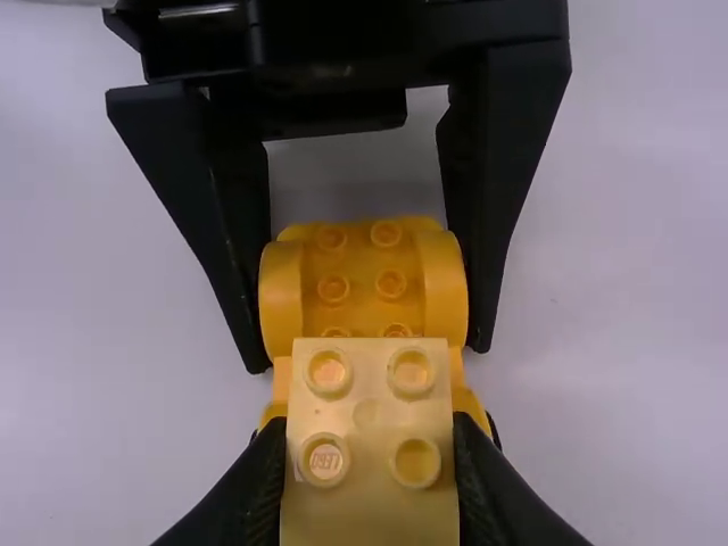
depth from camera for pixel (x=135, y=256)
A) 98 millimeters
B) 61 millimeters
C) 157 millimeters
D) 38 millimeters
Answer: C
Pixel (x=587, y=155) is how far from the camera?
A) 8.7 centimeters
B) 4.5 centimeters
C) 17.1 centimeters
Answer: C
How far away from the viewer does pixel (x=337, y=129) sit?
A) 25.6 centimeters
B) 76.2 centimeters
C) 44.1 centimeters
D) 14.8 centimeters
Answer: D
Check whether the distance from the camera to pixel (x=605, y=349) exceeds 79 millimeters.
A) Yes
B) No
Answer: A
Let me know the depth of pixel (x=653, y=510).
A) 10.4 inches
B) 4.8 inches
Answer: B
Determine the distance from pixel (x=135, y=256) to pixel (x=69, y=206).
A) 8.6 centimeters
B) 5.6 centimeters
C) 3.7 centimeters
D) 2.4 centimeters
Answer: C
